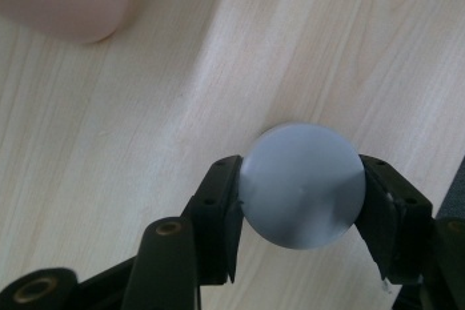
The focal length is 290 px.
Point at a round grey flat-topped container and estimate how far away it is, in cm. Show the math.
Location: (303, 185)
Edge pixels: (301, 123), (301, 249)
Size in pixels = 249 − 123 = 126 px
Physical size ≈ 4.0 cm
Distance = focal length × physical size / size in pixels = 290 × 4.0 / 126 = 9.2 cm
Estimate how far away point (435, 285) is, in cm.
6.7
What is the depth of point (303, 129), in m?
0.090
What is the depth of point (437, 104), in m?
0.154
